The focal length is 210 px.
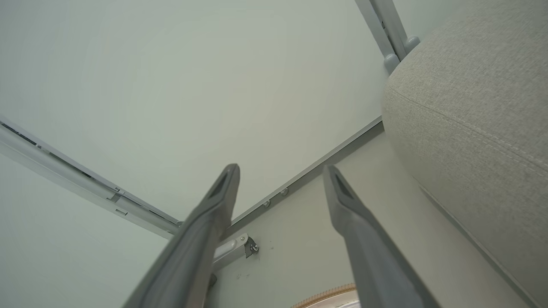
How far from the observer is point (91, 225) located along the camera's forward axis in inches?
22.92

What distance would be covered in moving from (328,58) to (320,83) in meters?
0.068

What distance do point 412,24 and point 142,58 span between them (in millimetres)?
722

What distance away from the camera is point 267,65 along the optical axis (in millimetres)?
579

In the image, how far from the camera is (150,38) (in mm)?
514

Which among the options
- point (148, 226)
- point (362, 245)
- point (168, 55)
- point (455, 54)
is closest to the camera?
point (362, 245)

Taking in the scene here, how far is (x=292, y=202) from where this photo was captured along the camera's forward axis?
83.4cm

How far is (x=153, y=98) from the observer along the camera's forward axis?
0.595 metres

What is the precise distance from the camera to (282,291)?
616 millimetres

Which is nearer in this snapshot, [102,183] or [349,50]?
[349,50]

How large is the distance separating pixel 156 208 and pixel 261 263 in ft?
1.506

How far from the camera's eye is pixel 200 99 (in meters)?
0.613

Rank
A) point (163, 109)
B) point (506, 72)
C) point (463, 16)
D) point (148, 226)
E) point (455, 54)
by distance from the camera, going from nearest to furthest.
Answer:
point (506, 72) < point (455, 54) < point (463, 16) < point (163, 109) < point (148, 226)

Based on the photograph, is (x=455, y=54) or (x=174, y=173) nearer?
(x=455, y=54)

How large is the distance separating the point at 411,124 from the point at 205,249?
1.090ft

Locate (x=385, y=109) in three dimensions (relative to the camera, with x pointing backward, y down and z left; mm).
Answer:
(-377, -80, -202)

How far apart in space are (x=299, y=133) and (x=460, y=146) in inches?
19.33

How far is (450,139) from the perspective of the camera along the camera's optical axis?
0.786 feet

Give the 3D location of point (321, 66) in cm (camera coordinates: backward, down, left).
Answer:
(-59.1, -24.6, -13.4)

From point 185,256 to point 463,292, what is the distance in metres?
0.522

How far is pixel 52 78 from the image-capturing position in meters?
0.527

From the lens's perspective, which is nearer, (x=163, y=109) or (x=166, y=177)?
(x=163, y=109)

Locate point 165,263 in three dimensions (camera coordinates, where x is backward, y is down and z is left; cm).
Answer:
(-6.1, 3.3, 3.2)
